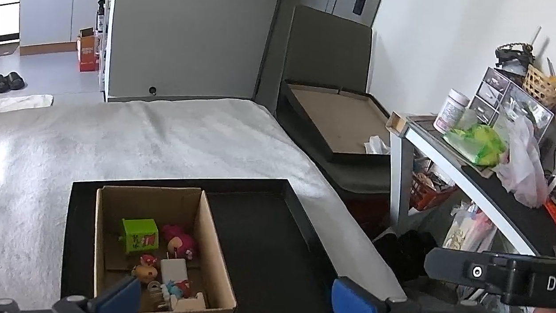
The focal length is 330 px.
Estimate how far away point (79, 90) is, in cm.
189.5
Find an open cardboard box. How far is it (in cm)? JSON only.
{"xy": [217, 257], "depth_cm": 40.8}
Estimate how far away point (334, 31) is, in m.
1.038
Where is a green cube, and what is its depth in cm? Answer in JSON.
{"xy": [139, 233], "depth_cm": 44.5}
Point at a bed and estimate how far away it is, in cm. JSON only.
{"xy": [20, 182], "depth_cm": 55.2}
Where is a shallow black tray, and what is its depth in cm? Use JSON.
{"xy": [277, 261], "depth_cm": 54.1}
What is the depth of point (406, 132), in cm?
57.3
